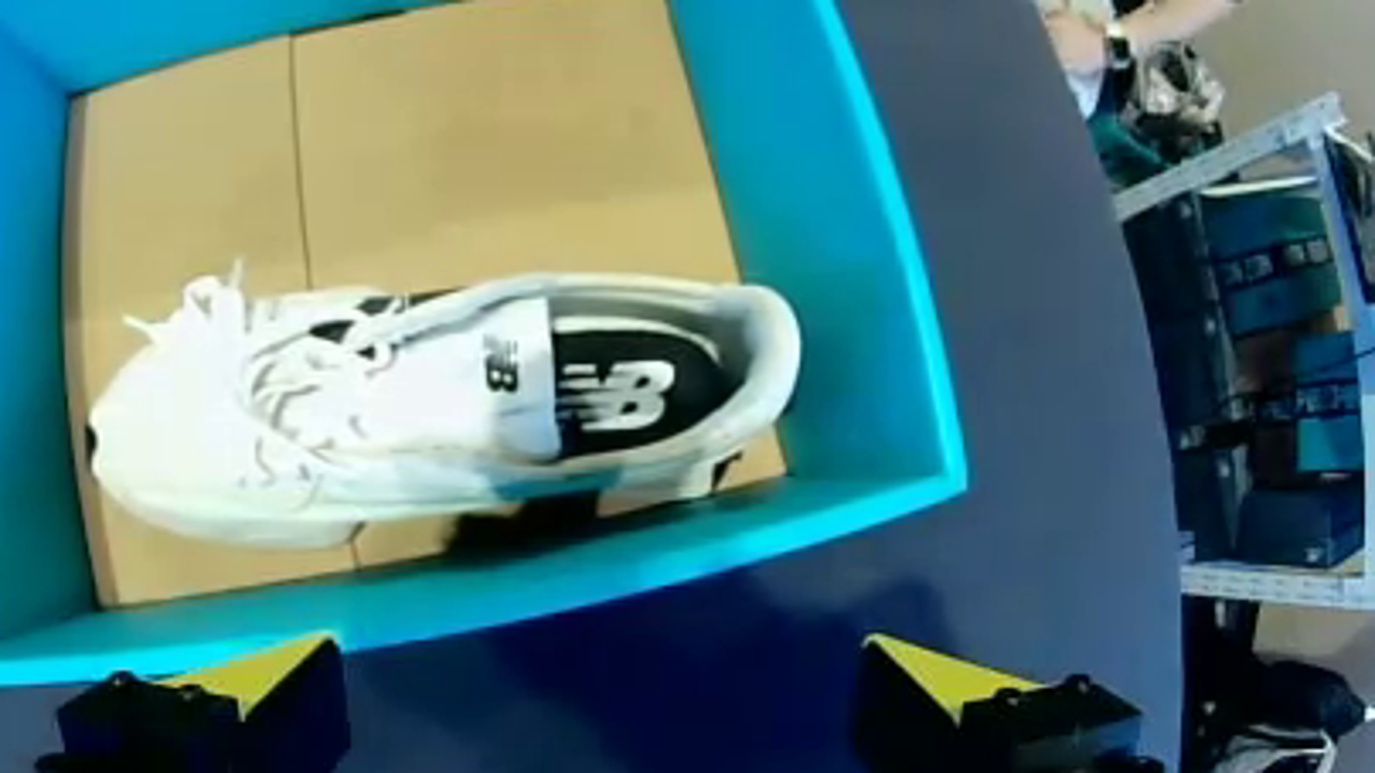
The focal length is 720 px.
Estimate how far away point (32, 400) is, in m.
0.259
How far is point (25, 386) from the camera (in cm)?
25.4
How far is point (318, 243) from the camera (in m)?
0.324
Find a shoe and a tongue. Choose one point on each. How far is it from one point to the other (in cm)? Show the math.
Shoe: at (294, 420), depth ≈ 23.4 cm
Tongue: at (467, 386), depth ≈ 22.7 cm
Gap in the image plane ≈ 6.5 cm
Depth gap = 23.4 − 22.7 = 0.7 cm
Distance = √(gap in the image plane² + depth gap²) = √(6.5² + 0.7²) = 6.5 cm
